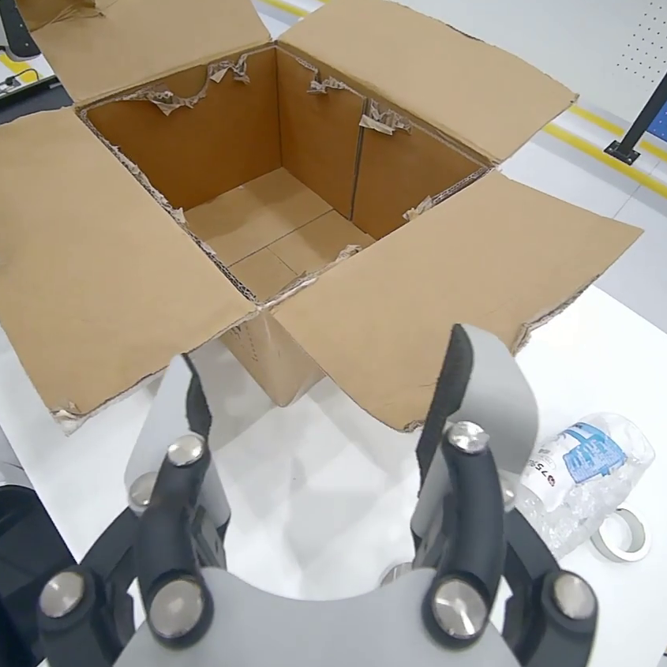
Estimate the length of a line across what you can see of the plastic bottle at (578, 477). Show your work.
Physical size ≈ 6.9 cm
Edge pixels: (551, 438), (605, 515)
Apparent size = sqrt((605 - 551)^2 + (515 - 438)^2) = 94 px
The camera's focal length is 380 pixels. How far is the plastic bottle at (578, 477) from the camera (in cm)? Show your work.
Depth = focal length * physical size / apparent size = 380 * 6.9 / 94 = 27.9 cm
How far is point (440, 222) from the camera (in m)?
0.27
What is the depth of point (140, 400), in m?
0.36
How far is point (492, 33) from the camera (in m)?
1.87
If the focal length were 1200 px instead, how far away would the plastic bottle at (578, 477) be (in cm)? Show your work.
Depth = focal length * physical size / apparent size = 1200 * 6.9 / 94 = 88.1 cm
